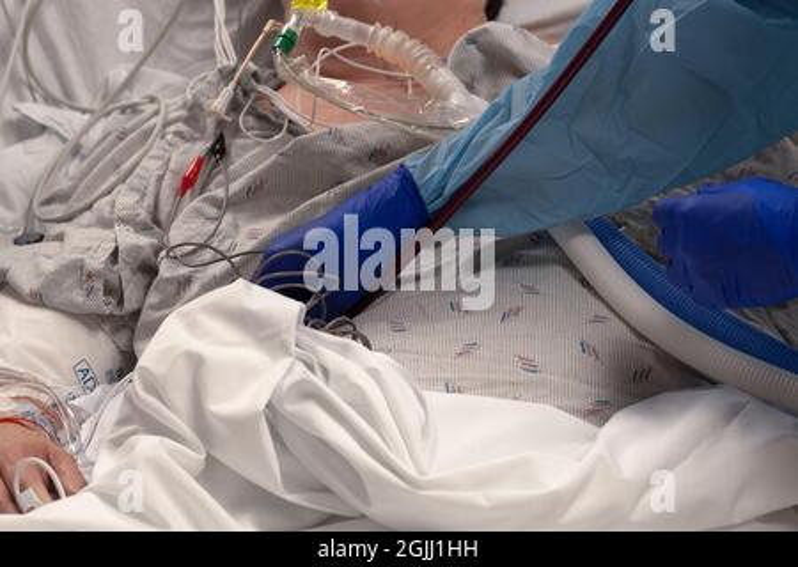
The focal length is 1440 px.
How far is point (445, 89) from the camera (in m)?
1.17
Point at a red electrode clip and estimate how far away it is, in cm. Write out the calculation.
Position in the image: (203, 163)
Opposite edges: (178, 195), (224, 135)
Apparent size = √((224 − 178)² + (195 − 135)²) = 76 px
True size ≈ 6.0 cm
Depth = focal length × true size ÷ apparent size = 1440 × 6.0 ÷ 76 = 113.7 cm
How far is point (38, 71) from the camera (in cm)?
135.3
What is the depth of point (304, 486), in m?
0.86
